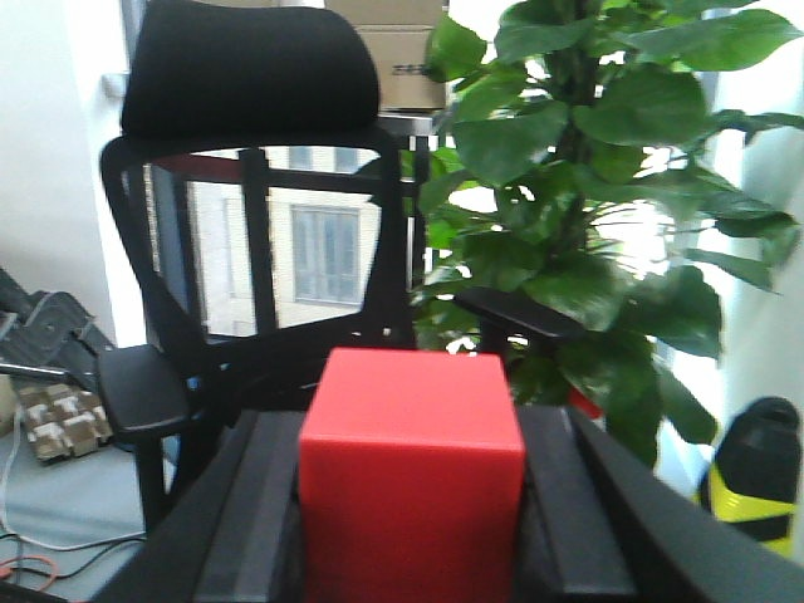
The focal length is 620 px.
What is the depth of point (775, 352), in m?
1.181
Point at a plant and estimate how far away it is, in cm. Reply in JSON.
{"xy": [591, 93], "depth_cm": 113.7}
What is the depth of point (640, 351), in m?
1.093
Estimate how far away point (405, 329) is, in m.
1.091
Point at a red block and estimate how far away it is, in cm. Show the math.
Position in the image: (411, 461)
Edges: (299, 475), (521, 475)
Size in pixels = 521 − 299 = 222 px
Physical size ≈ 3.0 cm
Depth = focal length × physical size ÷ size in pixels = 620 × 3.0 ÷ 222 = 8.4 cm
